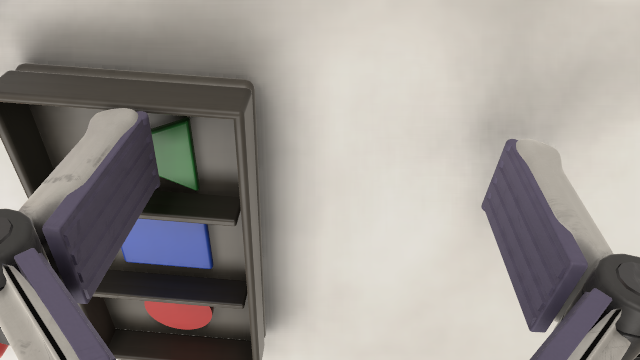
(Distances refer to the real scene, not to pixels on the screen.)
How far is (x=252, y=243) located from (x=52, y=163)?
7.1cm

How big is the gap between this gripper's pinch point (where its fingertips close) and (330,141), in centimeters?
1.8

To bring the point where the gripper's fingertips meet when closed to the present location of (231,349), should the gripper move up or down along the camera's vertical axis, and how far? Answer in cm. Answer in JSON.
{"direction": "down", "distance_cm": 8.0}

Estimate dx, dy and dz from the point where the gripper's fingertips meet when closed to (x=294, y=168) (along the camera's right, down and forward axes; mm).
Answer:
(-9, 2, 24)

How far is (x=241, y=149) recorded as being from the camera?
0.435 ft

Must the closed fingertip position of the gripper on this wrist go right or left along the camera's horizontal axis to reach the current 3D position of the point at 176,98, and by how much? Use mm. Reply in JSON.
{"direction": "left", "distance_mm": 39}

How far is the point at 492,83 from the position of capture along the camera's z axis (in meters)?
0.136

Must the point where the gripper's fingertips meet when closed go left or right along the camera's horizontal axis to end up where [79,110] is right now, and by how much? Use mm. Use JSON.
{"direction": "left", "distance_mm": 72}

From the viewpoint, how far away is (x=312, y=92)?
14.2cm

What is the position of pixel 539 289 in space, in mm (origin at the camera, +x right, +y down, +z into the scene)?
(48, 24, 107)

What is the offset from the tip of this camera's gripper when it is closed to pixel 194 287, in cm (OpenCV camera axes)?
(-4.9, 4.7, 5.0)

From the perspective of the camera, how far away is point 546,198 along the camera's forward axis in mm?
111

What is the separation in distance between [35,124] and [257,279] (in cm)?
8.8

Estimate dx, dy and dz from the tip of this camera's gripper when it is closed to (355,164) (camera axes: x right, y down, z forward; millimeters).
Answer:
(11, 1, 22)

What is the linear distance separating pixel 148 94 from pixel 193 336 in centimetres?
12.7

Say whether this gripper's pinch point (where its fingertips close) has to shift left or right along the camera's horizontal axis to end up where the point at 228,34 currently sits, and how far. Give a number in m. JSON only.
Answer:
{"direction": "left", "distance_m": 0.026}

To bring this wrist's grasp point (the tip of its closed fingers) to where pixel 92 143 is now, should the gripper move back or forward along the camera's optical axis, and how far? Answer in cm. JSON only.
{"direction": "back", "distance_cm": 2.4}

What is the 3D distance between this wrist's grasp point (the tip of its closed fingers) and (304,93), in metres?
0.021

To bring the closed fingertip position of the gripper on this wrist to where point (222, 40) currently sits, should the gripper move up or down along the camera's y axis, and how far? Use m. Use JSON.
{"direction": "up", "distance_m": 0.032}

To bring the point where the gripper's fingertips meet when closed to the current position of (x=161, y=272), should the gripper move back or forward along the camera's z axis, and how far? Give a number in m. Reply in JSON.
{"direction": "forward", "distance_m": 0.055}
